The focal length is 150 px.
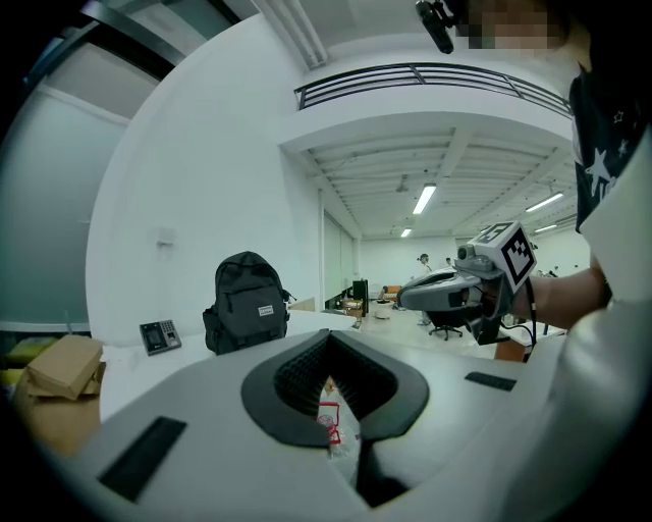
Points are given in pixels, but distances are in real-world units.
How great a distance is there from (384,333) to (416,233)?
143.18 inches

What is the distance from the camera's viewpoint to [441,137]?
136.1 cm

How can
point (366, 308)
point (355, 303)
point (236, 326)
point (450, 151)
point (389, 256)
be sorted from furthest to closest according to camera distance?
1. point (389, 256)
2. point (366, 308)
3. point (355, 303)
4. point (450, 151)
5. point (236, 326)

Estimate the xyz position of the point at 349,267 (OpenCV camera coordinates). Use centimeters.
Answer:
(77.1, 27.4, 511.0)

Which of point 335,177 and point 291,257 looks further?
point 335,177

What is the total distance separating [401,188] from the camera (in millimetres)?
2128

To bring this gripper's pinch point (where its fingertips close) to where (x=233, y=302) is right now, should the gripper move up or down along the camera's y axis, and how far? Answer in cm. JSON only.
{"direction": "down", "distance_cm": 9.1}

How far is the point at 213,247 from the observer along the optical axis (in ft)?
2.69

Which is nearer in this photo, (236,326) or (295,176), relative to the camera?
(236,326)

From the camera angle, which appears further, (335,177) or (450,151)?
(335,177)

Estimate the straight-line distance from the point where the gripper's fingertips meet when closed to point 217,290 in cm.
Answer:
49.9

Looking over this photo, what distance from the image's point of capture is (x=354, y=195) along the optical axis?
3221mm

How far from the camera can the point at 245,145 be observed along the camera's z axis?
1.00 meters

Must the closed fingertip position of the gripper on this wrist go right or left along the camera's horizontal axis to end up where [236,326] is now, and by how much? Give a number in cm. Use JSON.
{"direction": "left", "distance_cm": 29.2}

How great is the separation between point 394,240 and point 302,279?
4184 millimetres

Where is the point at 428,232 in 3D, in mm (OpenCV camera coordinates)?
(3672, -962, 4947)

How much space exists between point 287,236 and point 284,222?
146mm

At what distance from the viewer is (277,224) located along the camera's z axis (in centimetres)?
145.9

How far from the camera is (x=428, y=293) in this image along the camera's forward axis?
0.17 meters

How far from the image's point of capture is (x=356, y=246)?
5.25 meters

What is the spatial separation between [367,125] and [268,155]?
1010 millimetres

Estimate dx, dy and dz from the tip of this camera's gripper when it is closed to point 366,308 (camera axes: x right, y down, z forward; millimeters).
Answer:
(1169, 1417, 4305)

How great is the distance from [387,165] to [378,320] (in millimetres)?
3650

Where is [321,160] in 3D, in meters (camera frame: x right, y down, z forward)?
(-0.084, -1.499, 2.092)

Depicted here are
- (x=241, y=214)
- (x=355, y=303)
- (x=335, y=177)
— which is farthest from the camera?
(x=355, y=303)

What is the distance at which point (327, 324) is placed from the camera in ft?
3.04

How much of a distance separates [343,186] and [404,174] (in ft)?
3.79
